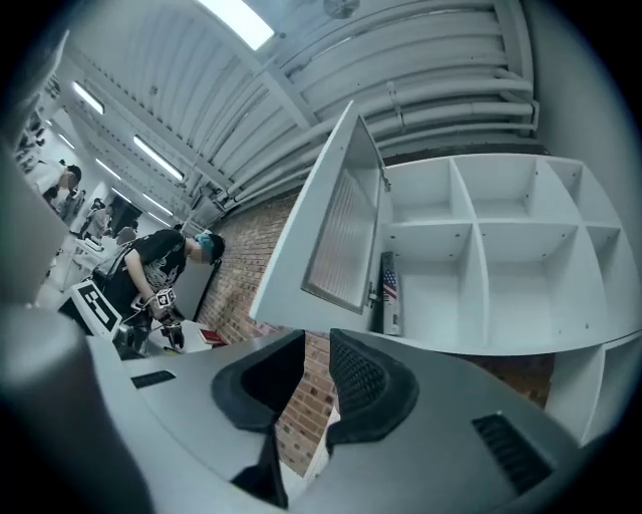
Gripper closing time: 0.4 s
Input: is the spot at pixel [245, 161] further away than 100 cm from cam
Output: Yes
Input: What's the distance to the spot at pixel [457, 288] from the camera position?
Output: About 43.0 cm
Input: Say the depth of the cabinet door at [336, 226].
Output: About 25.5 cm
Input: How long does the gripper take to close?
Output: The gripper takes 0.4 s to close.
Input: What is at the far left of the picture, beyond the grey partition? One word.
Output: People
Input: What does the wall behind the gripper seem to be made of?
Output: Reddish-brown brick
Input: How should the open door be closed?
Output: Push it gently by its frame, without pressing on the panel in the middle.
